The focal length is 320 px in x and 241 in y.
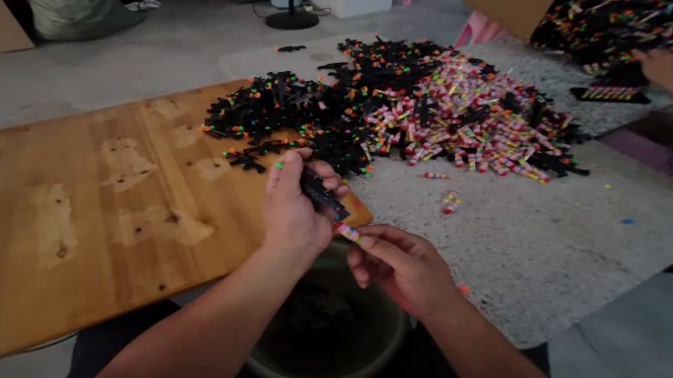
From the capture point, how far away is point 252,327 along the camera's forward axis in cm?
30.8

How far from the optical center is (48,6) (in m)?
1.769

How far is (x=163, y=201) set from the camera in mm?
580

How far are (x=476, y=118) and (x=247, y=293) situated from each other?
64.7cm

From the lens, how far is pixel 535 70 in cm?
100.7

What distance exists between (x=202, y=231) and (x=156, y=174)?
21.6 cm

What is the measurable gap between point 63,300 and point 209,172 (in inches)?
13.75

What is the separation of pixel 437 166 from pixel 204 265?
514 millimetres

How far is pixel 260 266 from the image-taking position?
1.026 ft

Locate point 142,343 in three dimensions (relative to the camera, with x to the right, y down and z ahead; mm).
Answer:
(-172, 181, 280)

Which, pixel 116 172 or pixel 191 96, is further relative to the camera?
pixel 191 96

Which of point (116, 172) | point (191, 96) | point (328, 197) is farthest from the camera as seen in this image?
point (191, 96)

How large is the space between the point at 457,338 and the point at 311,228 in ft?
0.655

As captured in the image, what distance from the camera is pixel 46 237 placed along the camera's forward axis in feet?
1.715

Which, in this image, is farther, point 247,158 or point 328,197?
point 247,158

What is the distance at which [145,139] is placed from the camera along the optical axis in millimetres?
704

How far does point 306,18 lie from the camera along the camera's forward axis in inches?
100.10

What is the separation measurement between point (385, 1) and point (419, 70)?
242.0cm

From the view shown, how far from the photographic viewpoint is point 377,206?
2.006ft

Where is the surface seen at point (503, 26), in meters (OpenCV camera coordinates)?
(0.671, -0.874, 1.315)

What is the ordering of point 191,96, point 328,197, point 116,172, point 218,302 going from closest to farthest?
1. point 218,302
2. point 328,197
3. point 116,172
4. point 191,96

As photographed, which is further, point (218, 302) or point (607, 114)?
point (607, 114)

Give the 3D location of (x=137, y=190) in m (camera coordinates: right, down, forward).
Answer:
(-0.389, 0.003, 0.600)
